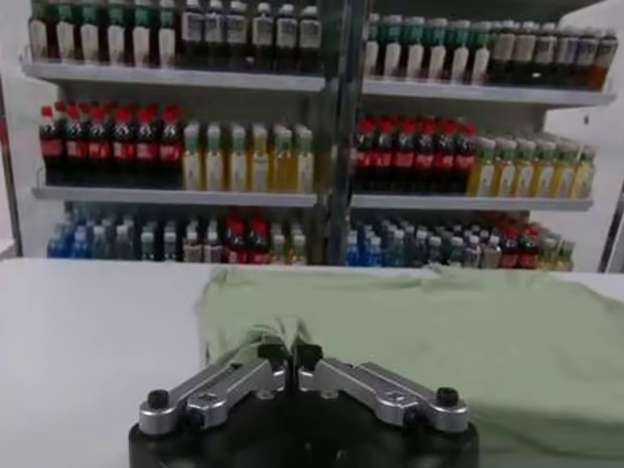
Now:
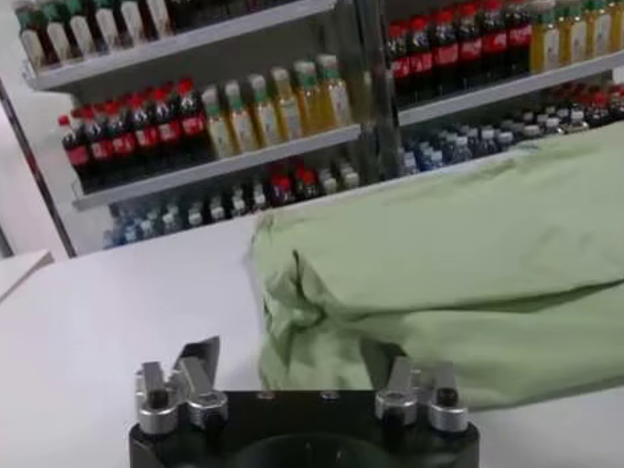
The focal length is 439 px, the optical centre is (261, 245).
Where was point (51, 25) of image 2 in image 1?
[61, 24]
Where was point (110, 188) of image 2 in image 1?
[74, 186]
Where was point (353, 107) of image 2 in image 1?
[316, 178]
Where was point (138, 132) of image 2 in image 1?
[116, 143]
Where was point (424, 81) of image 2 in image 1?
[380, 175]
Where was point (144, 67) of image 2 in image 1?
[138, 86]
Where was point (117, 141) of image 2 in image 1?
[93, 146]
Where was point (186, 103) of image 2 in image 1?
[168, 131]
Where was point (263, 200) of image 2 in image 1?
[215, 237]
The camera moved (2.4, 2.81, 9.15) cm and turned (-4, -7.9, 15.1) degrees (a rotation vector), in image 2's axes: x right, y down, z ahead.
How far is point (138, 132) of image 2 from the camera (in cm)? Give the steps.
Match in image 1: (116, 143)
Lens distortion: small
With the camera's turn undone = (116, 143) rotated by (4, 7.9, -15.1) degrees = (154, 148)
Disparity in x = 154 - 138 = 16 px
Pixels from centre = 154 - 261 = -107 px
Depth = (focal length · move right - pixels from centre · move ahead) / disparity = (439 · 2.4 - (-107) · 9.15) / 16 = (1053.6 - (-979.05)) / 16 = 2032.65 / 16 = 127.0 cm
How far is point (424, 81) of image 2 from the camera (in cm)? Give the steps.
Match in image 1: (380, 175)
Lens distortion: small
With the camera's turn undone = (380, 175) rotated by (4, 7.9, -15.1) degrees = (421, 101)
Disparity in y = 101 - 81 = 20 px
Pixels from centre = 101 - 245 = -144 px
Depth = (focal length · move down - pixels from centre · move ahead) / disparity = (439 · 2.81 - (-144) · 9.15) / 20 = (1233.59 - (-1317.6)) / 20 = 2551.19 / 20 = 127.6 cm
